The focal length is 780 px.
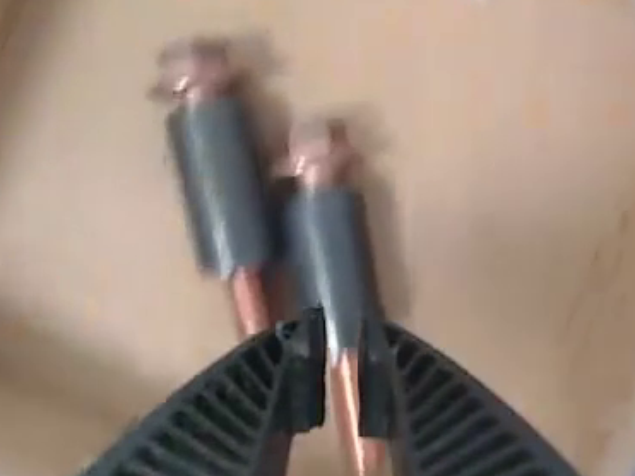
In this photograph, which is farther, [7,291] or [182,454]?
[7,291]

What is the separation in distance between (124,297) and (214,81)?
62mm

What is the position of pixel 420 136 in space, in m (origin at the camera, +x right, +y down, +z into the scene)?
(0.027, -0.027, 0.202)

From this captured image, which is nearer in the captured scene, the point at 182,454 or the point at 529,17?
the point at 182,454

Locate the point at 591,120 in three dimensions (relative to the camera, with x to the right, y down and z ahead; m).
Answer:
(0.072, -0.031, 0.199)

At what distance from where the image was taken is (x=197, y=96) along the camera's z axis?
0.192 metres

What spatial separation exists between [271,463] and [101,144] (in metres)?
0.124

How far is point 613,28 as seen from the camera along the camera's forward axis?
198 millimetres

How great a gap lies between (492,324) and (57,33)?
13.6cm

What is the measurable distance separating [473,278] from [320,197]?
4.7 cm

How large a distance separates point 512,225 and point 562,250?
15mm

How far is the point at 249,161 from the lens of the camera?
0.642 feet

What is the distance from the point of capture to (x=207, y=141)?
191mm

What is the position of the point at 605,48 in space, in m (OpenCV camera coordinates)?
(0.076, -0.050, 0.198)

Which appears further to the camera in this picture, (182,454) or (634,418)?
(634,418)

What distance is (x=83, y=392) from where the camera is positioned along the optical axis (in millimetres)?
209

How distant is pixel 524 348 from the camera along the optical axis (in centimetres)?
20.3

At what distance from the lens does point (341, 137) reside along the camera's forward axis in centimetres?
19.9

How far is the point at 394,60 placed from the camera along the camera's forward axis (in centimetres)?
20.1

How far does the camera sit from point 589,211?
20.0 centimetres

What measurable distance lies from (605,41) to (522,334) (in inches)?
3.16
